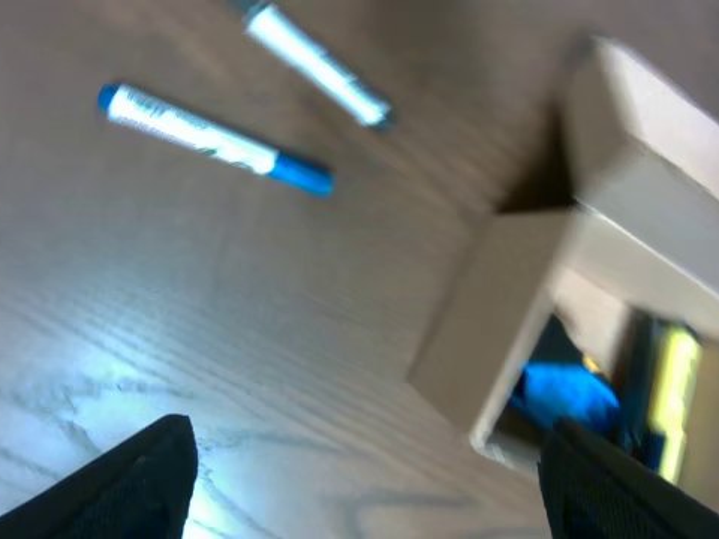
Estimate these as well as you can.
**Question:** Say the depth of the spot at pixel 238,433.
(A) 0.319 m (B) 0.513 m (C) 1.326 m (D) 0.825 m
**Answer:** (A) 0.319 m

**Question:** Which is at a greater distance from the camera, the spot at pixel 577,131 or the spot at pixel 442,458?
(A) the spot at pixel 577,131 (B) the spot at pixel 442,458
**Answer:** (B) the spot at pixel 442,458

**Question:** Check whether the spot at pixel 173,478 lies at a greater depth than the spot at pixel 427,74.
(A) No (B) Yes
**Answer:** (A) No

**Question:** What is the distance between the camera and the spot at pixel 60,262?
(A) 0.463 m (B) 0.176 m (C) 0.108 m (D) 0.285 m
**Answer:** (D) 0.285 m

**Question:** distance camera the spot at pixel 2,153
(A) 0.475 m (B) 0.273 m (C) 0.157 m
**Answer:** (B) 0.273 m

